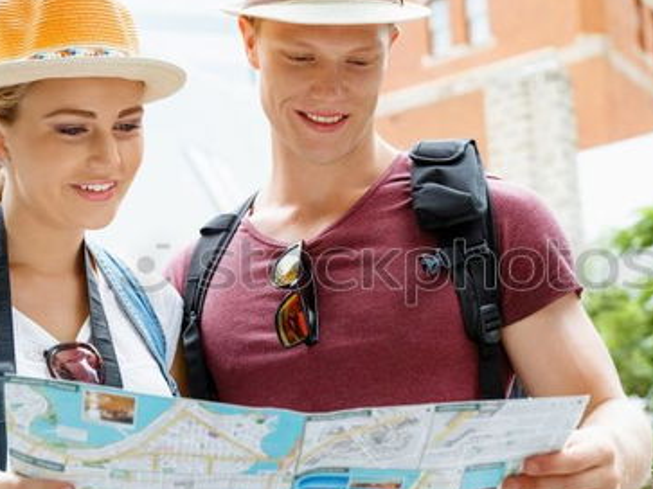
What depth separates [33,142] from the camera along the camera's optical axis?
145cm

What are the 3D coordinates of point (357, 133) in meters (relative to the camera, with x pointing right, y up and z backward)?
(0.04, 0.14, -1.68)

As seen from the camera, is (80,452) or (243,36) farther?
(243,36)

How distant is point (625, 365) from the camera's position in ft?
34.1

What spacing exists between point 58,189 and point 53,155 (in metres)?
0.04

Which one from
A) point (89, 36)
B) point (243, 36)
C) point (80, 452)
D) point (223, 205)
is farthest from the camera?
point (223, 205)

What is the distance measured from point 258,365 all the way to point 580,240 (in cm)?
1279

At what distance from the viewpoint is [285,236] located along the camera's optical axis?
5.56 ft

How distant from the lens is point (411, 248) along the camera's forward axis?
62.6 inches

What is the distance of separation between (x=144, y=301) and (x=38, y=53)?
0.32 meters

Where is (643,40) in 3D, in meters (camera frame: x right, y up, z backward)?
(4.74, 3.06, -20.09)

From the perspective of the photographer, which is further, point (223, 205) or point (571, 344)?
point (223, 205)

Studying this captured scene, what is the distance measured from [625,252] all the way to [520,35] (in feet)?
25.9

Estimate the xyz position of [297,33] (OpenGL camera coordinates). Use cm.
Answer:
(-3, 26, -166)

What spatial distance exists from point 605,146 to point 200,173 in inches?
303

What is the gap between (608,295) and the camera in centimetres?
1102

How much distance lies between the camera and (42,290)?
1475 millimetres

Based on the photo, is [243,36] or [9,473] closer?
[9,473]

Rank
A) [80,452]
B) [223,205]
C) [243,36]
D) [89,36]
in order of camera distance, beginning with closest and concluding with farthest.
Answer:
[80,452], [89,36], [243,36], [223,205]

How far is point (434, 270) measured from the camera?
5.11ft

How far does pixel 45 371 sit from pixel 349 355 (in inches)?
13.5

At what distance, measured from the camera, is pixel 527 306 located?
153 cm

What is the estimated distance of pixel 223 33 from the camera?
57.7 m
